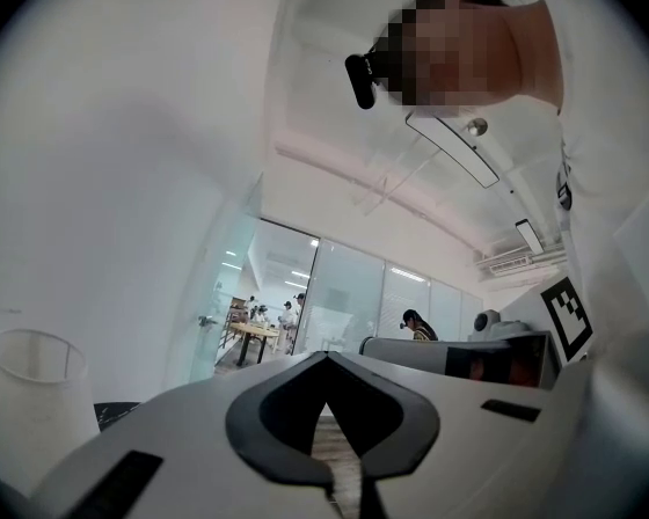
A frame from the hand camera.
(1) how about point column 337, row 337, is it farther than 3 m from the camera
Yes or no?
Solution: no
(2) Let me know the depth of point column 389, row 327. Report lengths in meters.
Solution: about 2.42 m
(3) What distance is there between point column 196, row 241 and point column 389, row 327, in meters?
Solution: about 2.58 m
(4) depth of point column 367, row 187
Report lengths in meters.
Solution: about 2.81 m
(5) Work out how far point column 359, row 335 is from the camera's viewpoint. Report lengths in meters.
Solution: about 2.27 m
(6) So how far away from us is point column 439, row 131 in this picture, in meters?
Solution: about 1.15 m
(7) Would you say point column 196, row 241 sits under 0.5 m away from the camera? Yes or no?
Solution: no
